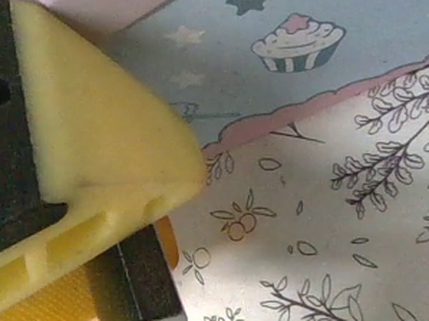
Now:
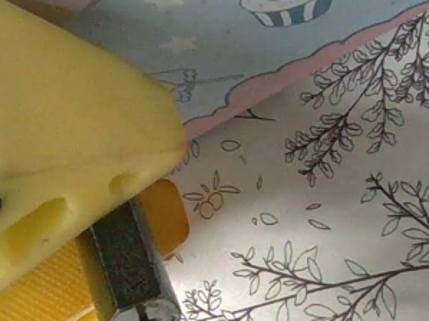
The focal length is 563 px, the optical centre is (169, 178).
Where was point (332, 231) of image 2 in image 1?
[379, 270]
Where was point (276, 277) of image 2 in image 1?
[310, 313]
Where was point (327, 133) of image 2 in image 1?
[383, 163]
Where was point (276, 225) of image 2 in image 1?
[314, 256]
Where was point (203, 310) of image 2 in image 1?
out of view
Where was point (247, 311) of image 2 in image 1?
out of view
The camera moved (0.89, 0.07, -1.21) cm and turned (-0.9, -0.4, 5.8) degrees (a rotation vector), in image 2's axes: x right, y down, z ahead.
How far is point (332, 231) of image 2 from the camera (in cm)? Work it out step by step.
Same point in image 1: (379, 270)
Lens distortion: small
Without the rotation = (379, 270) rotated by (0.9, 0.4, -5.8) degrees = (391, 239)
Disparity in x = 391 - 332 = 59 px
Pixels from centre = 391 - 169 = 222 px
Depth = (focal length * move right - pixels from centre * move ahead) / disparity = (563 * 0.89 - 222 * (-1.21)) / 59 = (501.07 - (-268.62)) / 59 = 769.69 / 59 = 13.0 cm
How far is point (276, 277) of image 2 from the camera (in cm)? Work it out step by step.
Same point in image 1: (310, 313)
Lens distortion: small
Without the rotation = (310, 313) rotated by (0.9, 0.4, -5.8) degrees = (326, 289)
Disparity in x = 326 - 276 = 50 px
Pixels from centre = 326 - 169 = 157 px
Depth = (focal length * move right - pixels from centre * move ahead) / disparity = (563 * 0.89 - 157 * (-1.21)) / 50 = (501.07 - (-189.97)) / 50 = 691.04 / 50 = 13.8 cm
